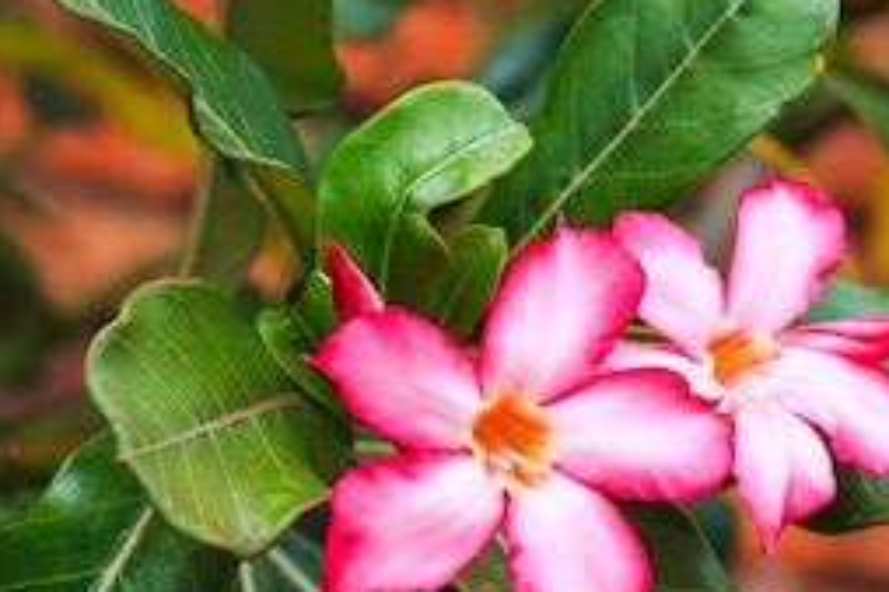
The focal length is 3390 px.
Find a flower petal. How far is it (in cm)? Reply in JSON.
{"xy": [407, 523], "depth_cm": 48.4}
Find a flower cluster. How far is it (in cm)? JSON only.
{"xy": [607, 408], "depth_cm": 49.8}
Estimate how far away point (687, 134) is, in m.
0.556
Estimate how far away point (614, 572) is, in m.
0.494
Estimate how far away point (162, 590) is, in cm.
53.0
